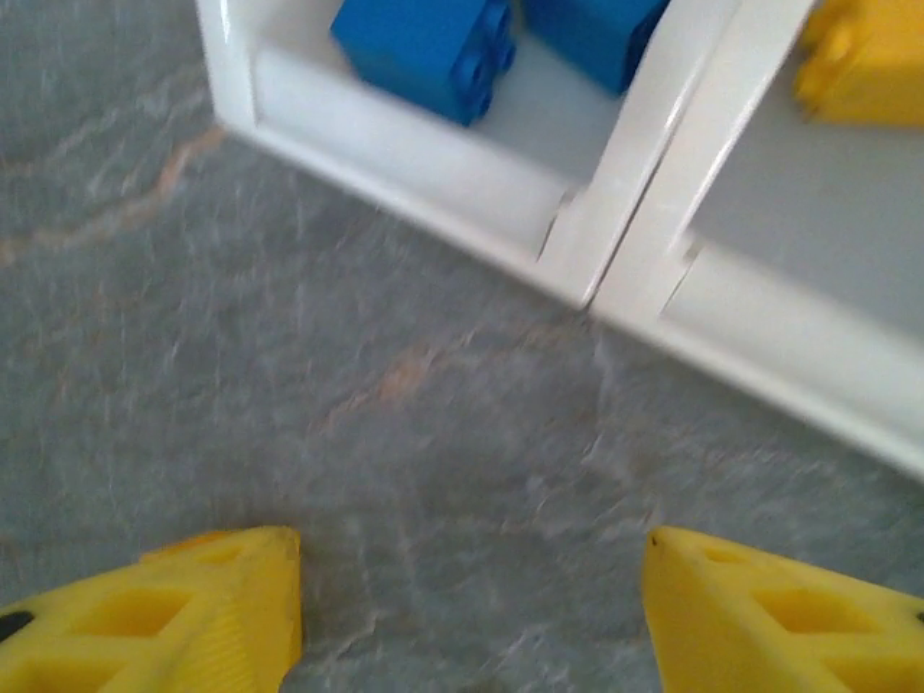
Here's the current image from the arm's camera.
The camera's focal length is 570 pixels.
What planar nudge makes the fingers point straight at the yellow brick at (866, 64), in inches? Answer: 3.8 in right, 2.9 in up
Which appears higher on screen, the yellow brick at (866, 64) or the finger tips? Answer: the yellow brick at (866, 64)
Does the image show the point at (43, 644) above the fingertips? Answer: no
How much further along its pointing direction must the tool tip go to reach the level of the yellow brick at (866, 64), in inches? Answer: around 3.3 in
